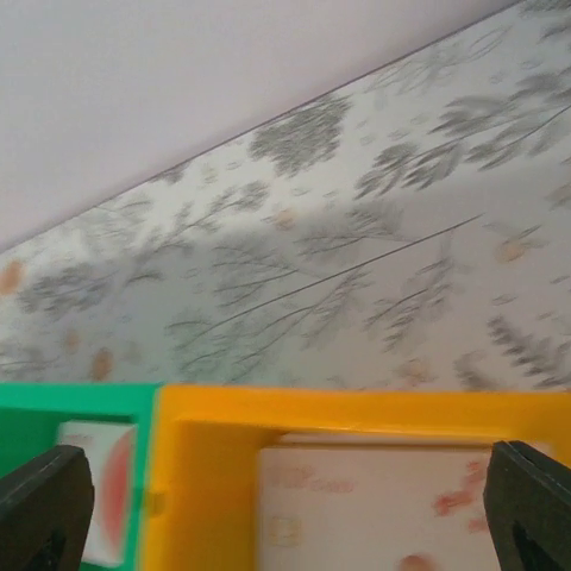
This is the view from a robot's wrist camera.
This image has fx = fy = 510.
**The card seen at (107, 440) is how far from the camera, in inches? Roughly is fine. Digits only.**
9

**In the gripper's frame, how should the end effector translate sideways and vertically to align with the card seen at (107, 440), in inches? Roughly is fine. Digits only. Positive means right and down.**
-3, 3

